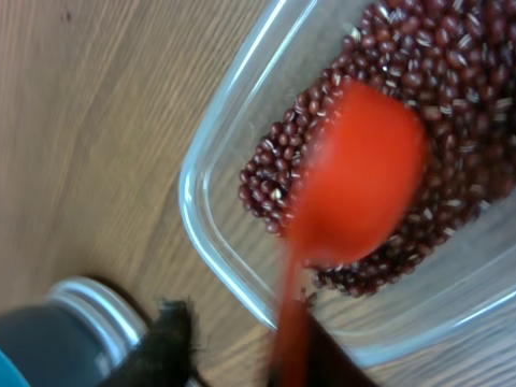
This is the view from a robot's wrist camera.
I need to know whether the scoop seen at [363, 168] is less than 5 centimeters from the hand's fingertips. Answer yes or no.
no

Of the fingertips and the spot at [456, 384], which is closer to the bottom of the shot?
the spot at [456, 384]

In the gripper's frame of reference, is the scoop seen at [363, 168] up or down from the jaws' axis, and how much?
2.4 centimeters up

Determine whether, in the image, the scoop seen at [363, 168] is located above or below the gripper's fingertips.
above

